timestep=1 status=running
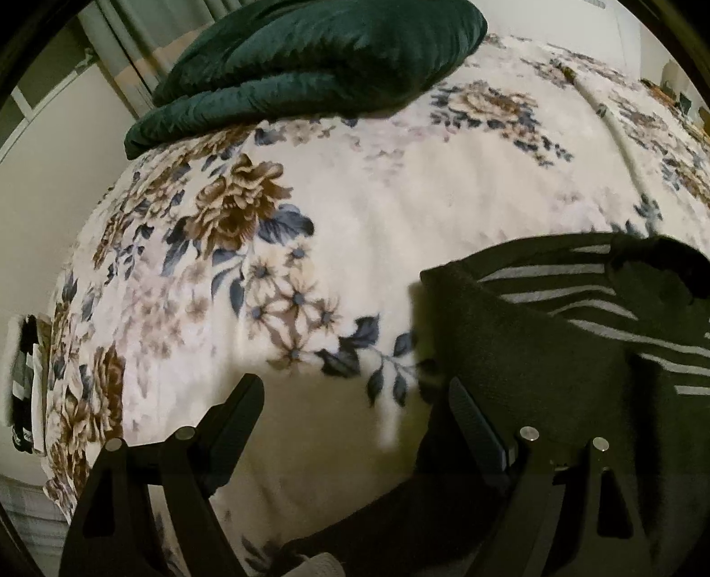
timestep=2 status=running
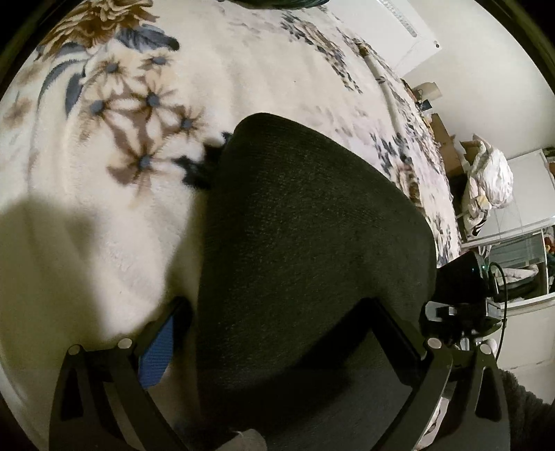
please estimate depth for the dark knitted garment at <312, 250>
The z-distance from the camera to the dark knitted garment at <312, 250> is 90 mm.

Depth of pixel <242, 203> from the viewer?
The camera is separated from pixel <242, 203> by 82 mm.

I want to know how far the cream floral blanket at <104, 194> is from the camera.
From the viewpoint of this photo, the cream floral blanket at <104, 194> is 64 mm away.

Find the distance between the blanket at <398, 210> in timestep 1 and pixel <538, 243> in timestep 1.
Straight-line distance, the blanket at <398, 210> in timestep 1 to pixel <538, 243> in timestep 1: 117 mm.

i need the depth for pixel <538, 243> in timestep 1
Pixel <538, 243> in timestep 1 is at a depth of 167 mm.

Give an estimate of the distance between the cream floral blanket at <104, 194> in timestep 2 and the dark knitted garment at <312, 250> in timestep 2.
As the crow flies, the cream floral blanket at <104, 194> in timestep 2 to the dark knitted garment at <312, 250> in timestep 2 is 93 mm.

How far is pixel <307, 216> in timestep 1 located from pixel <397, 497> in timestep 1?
The segment joining pixel <307, 216> in timestep 1 and pixel <397, 497> in timestep 1 has a length of 234 mm.

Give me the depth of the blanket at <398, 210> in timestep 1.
The distance from the camera to the blanket at <398, 210> in timestep 1 is 228 mm.

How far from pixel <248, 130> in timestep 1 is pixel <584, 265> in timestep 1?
Pixel <248, 130> in timestep 1 lies at a distance from pixel <584, 265> in timestep 1 of about 474 mm.

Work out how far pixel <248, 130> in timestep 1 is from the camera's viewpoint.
Pixel <248, 130> in timestep 1 is at a depth of 376 mm.

